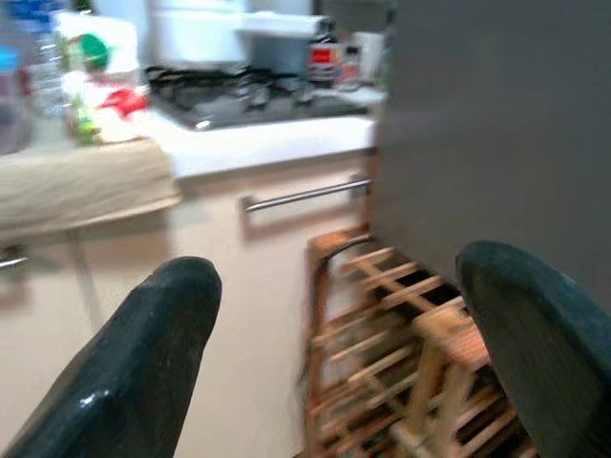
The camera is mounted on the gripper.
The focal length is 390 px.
The range from the camera to point (251, 190) is 48.7 centimetres.
Point (241, 44) and point (277, 118) are 31.0 centimetres apart.
distance from point (532, 315) to point (292, 265) is roughly 51.7 centimetres
Relative to point (532, 315), point (292, 265) is further back by 51.2 centimetres.
Of point (327, 192) and point (241, 44), nearest the camera position is point (327, 192).
Checking point (154, 365) against point (277, 118), the one with less depth is point (154, 365).
From point (327, 192) to point (251, 190) it is 11.4 centimetres.
